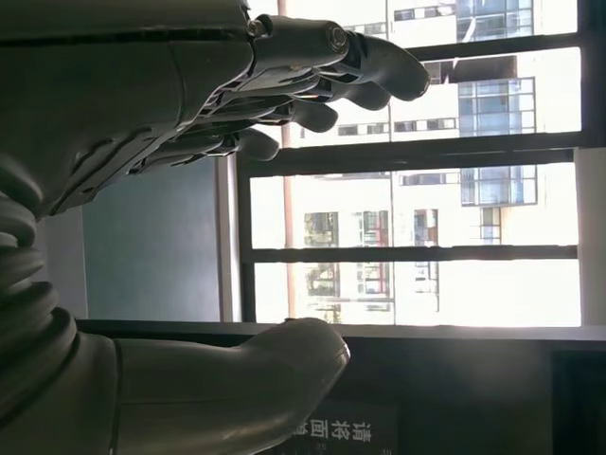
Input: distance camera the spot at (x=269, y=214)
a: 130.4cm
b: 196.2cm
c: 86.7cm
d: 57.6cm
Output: b: 196.2cm
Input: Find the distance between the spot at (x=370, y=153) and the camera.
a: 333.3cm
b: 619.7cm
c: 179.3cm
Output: c: 179.3cm
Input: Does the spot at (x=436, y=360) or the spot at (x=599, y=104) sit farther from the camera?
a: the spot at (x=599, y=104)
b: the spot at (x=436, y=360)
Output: a: the spot at (x=599, y=104)
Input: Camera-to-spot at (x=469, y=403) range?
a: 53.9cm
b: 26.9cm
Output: b: 26.9cm
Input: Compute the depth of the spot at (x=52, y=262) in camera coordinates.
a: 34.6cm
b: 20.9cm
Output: a: 34.6cm
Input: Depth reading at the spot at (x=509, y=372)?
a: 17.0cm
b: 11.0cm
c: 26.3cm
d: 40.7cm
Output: c: 26.3cm
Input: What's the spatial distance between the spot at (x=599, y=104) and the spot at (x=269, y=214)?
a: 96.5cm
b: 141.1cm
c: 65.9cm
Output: b: 141.1cm
